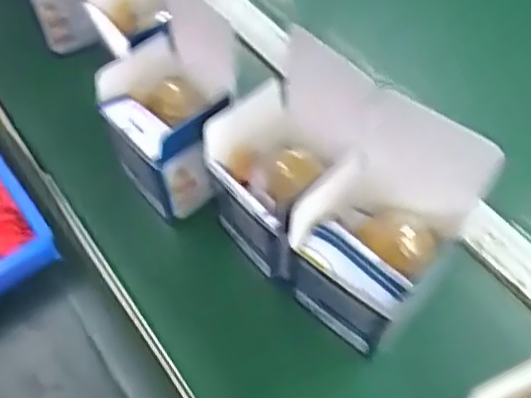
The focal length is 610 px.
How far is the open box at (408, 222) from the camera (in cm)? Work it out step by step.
Endpoints: (458, 123), (318, 319)
Physical size ≈ 16.4 cm
Size in the image = √((458 − 318)² + (319 − 123)²) = 241 px
Depth = focal length × physical size ÷ size in the image = 610 × 16.4 ÷ 241 = 41.5 cm
